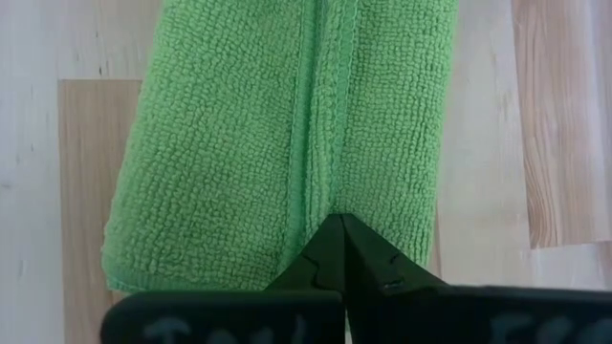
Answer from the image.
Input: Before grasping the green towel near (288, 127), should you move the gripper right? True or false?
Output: false
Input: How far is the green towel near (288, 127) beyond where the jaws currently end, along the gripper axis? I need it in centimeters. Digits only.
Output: 1.1
